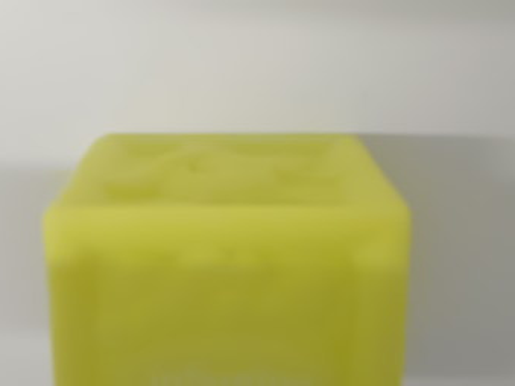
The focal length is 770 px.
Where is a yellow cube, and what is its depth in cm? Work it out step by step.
Pixel: (228, 269)
Edges: (52, 332), (403, 332)
Apparent size = 403 - 52 = 351 px
Real size ~ 5.3 cm
Distance = focal length * real size / apparent size = 770 * 5.3 / 351 = 11.6 cm
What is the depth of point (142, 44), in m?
0.15
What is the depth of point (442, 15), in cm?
15.4
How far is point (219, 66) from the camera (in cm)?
15.6
